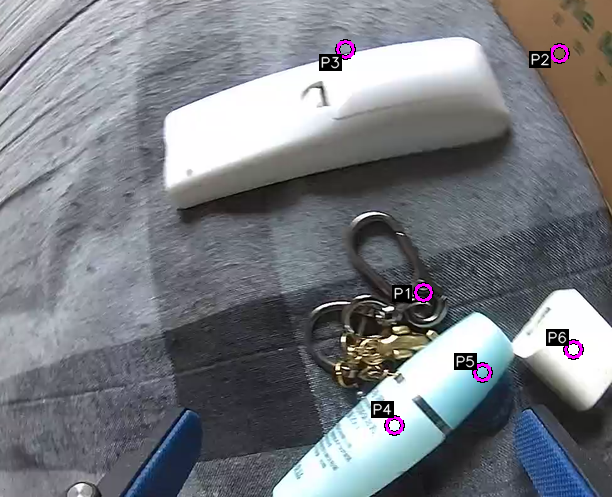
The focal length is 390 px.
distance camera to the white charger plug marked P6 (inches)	3.6
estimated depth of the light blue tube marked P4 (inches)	3.8
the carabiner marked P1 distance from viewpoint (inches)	4.9
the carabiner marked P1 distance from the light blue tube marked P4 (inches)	1.8
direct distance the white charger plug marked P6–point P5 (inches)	1.2
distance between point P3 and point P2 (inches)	3.5
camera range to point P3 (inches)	6.0
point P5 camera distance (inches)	3.8
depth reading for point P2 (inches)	4.4
